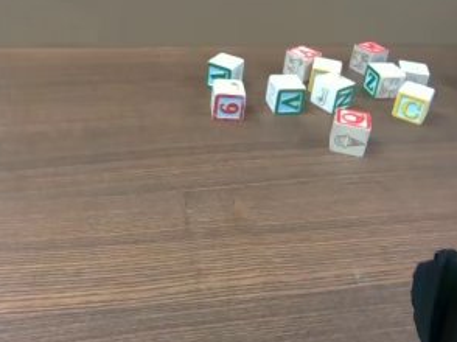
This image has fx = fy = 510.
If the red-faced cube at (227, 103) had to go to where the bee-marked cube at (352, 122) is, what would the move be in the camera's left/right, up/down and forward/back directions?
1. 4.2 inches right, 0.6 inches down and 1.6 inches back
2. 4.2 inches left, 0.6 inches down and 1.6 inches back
1. 4.2 inches right, 0.6 inches down and 1.6 inches back
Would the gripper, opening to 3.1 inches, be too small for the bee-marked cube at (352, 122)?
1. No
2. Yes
1. No
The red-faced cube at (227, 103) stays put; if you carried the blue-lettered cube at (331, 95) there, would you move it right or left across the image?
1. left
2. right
1. left
